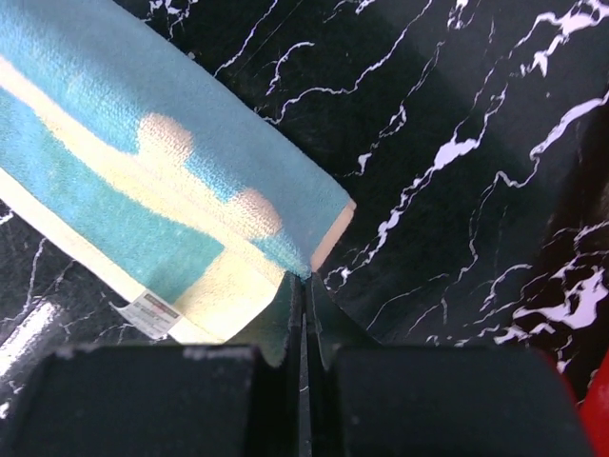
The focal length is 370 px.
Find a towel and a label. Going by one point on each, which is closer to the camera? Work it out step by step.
Towel: at (88, 83), depth ~ 15.4 cm
Label: at (148, 313), depth ~ 21.7 cm
Depths: 15.4 < 21.7
Closer: towel
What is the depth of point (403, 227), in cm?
23.2
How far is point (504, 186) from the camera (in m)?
0.224
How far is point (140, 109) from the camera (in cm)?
15.3
